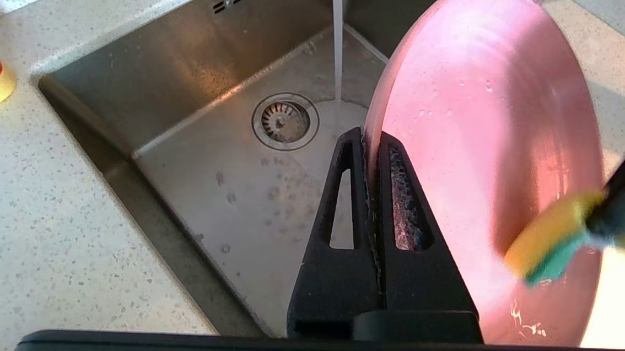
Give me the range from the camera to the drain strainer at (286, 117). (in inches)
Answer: 24.5 inches
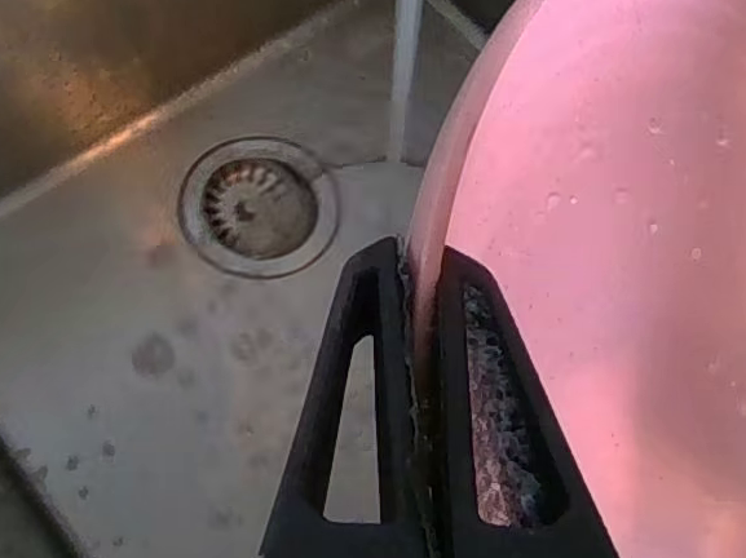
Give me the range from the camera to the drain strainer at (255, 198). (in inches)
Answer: 23.7 inches
